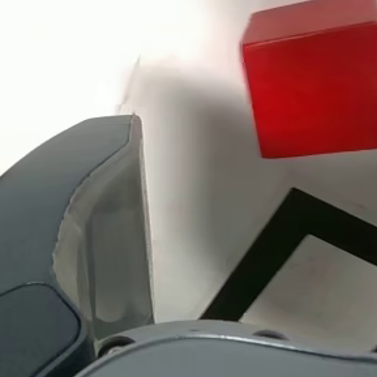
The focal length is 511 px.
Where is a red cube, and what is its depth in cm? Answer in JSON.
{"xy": [319, 72], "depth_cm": 14.6}
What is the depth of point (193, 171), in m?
0.226
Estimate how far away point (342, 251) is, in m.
0.224
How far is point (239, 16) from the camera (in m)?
0.185
